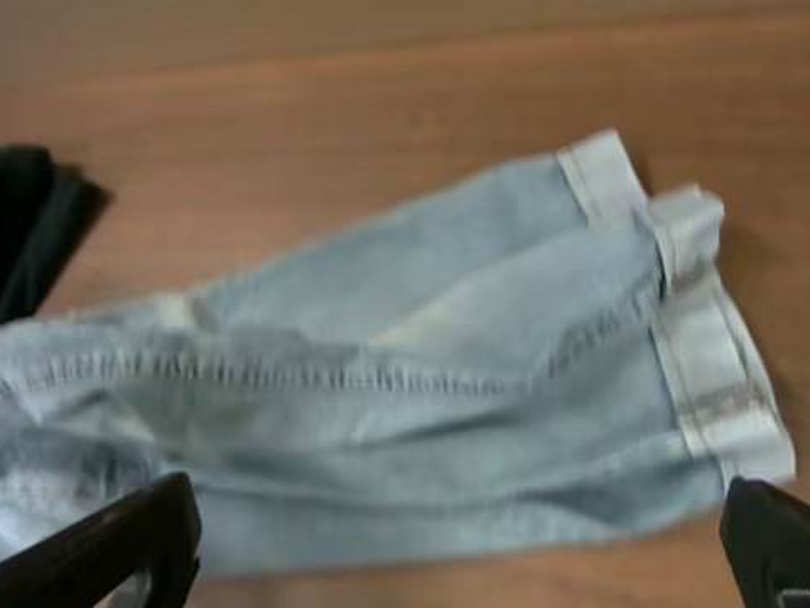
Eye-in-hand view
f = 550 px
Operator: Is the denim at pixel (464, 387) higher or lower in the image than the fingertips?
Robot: higher
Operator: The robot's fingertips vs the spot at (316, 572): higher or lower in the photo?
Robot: higher
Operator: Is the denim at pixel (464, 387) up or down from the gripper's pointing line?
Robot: down
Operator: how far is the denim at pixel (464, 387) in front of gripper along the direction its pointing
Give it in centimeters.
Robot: ~15.4 centimeters
